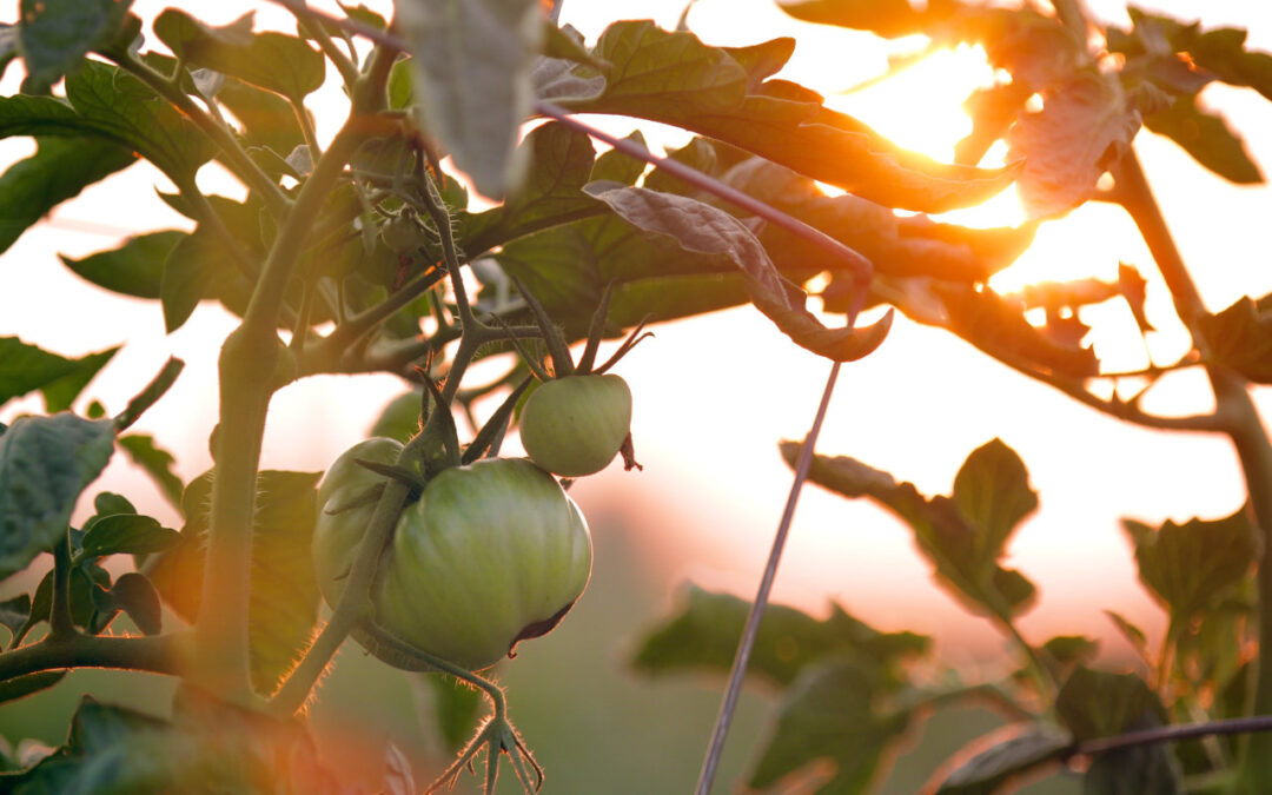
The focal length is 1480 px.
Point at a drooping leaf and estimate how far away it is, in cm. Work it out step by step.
Position in the image: (768, 121)
Opposite edges: (597, 52), (986, 197)
Size in pixels = sqrt((986 - 597)^2 + (197 - 52)^2) = 415 px
Physical size: about 11.2 cm
Depth = focal length * physical size / size in pixels = 1480 * 11.2 / 415 = 39.9 cm
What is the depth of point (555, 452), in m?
0.42
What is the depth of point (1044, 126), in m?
0.48
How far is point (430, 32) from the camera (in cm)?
26.3
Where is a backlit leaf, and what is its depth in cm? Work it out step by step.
Position in the image: (746, 257)
Opposite edges: (593, 184), (868, 353)
Size in pixels = sqrt((868 - 593)^2 + (353 - 184)^2) = 323 px
Physical size: about 8.5 cm
Depth = focal length * physical size / size in pixels = 1480 * 8.5 / 323 = 38.9 cm
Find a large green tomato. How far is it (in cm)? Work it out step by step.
Position in the image: (462, 554)
Opposite edges: (317, 530), (587, 576)
Size in pixels = sqrt((587 - 317)^2 + (576 - 530)^2) = 274 px
Physical size: about 7.6 cm
Depth = focal length * physical size / size in pixels = 1480 * 7.6 / 274 = 41.1 cm
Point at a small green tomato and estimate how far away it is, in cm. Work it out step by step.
Position in the image: (576, 423)
Opposite edges: (527, 454), (630, 392)
Size in pixels = sqrt((630 - 527)^2 + (454 - 392)^2) = 120 px
Physical size: about 3.4 cm
Depth = focal length * physical size / size in pixels = 1480 * 3.4 / 120 = 41.9 cm
